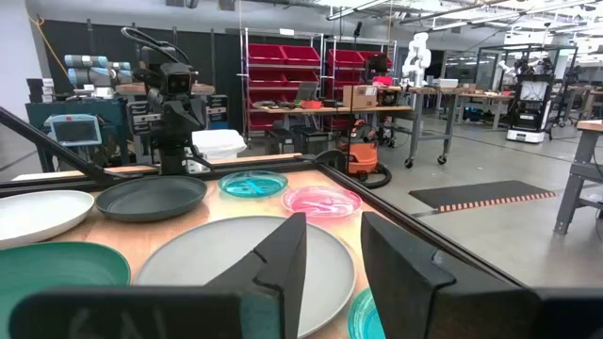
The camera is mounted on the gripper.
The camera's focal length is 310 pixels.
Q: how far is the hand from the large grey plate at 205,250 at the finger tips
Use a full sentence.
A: The gap from the gripper tips to the large grey plate at 205,250 is around 354 millimeters.
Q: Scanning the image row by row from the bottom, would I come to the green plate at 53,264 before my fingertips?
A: Yes.
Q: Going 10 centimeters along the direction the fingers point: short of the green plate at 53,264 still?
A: yes
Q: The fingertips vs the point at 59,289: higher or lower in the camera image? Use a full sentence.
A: In the camera image, the fingertips appear higher than the point at 59,289.
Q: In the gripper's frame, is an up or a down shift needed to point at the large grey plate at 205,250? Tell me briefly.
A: The gripper should go down.
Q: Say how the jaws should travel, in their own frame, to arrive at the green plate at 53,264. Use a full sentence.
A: Shift 320 millimeters to the left, 181 millimeters down and 213 millimeters forward.
